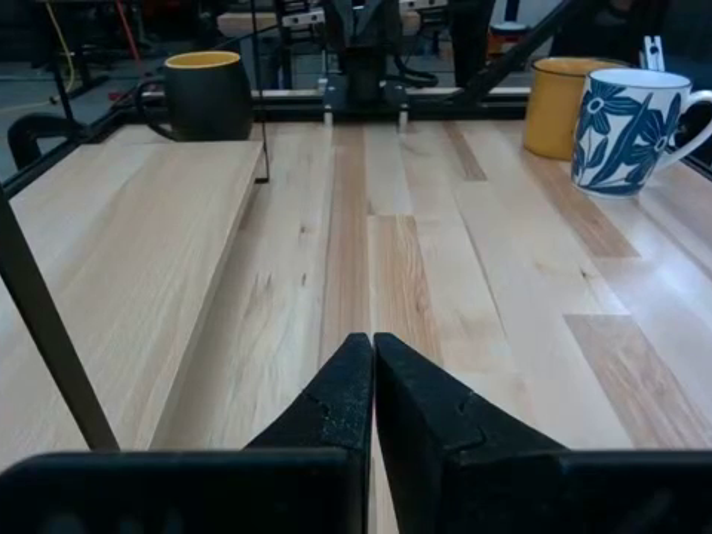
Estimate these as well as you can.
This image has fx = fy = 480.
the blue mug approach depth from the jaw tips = 35.3 centimetres
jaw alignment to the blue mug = 26.6 centimetres to the right, 5.3 centimetres up
